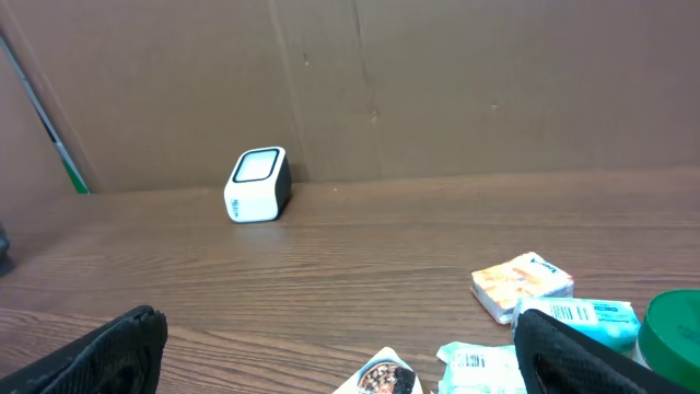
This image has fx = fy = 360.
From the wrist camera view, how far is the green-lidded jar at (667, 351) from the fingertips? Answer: 19.6 centimetres.
